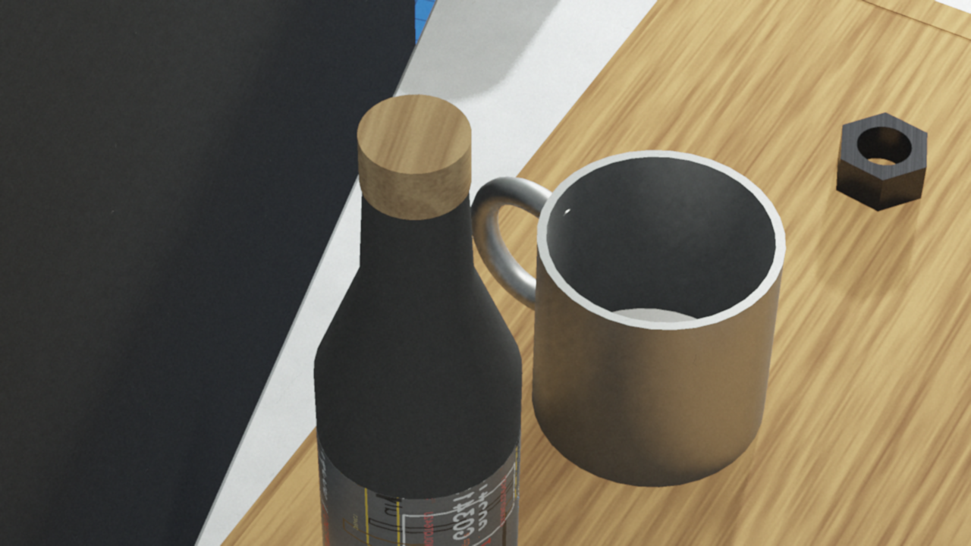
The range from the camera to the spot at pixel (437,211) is 28 in.
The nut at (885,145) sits 40 in from the camera.
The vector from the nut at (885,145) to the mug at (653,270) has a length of 5 in.
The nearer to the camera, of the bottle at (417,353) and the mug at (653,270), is the bottle.
